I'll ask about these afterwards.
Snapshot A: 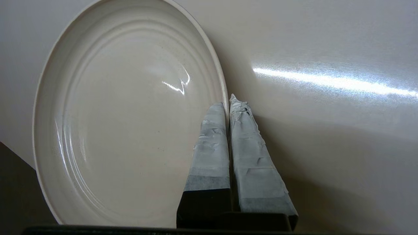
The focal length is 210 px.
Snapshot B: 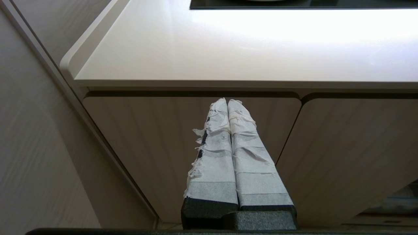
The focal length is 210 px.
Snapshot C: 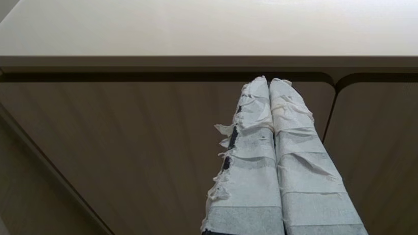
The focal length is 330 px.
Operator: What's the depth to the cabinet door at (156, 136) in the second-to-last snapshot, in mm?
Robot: 459
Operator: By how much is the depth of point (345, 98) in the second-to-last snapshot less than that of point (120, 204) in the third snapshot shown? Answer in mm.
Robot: 271
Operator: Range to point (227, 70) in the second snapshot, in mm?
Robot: 361
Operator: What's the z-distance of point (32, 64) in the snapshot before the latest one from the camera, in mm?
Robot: 338
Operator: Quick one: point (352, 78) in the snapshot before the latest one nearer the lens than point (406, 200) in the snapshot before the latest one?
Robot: Yes
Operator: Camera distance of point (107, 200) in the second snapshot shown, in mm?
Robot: 576
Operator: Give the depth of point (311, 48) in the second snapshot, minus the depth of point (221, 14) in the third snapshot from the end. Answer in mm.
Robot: 239
